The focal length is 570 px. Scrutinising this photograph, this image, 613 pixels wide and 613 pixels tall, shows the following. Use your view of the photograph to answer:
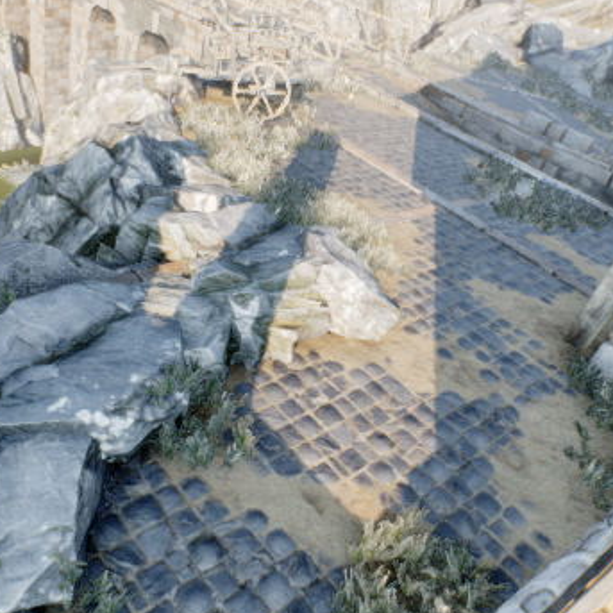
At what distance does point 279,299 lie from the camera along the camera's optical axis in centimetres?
610

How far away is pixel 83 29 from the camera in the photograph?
23.0 metres

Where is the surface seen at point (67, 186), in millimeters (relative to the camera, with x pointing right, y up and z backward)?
(-3590, 1786, -8423)

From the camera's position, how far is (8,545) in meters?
3.55

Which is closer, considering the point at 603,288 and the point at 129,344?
the point at 129,344

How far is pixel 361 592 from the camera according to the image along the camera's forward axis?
13.7ft

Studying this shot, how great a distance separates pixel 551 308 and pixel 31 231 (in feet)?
25.7

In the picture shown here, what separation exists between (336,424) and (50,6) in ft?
84.9

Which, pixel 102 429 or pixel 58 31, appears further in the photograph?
pixel 58 31

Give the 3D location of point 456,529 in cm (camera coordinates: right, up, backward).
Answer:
(125, -188, -486)

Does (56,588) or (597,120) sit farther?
(597,120)

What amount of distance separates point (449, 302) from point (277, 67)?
249 inches

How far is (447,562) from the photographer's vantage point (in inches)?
175

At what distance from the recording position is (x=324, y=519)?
4.59 m

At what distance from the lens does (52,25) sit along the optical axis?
24574 mm

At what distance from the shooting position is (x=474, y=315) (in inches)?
307

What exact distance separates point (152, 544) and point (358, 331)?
3.41 metres

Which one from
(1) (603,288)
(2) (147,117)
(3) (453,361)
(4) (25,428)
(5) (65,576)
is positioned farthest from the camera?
(2) (147,117)

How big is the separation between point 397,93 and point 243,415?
15336 mm

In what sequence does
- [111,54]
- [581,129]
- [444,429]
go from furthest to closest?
1. [111,54]
2. [581,129]
3. [444,429]

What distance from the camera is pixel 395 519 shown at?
4.78 metres

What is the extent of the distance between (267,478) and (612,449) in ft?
12.9

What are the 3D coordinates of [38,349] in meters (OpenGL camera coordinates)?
(-2.34, -0.38, -4.91)
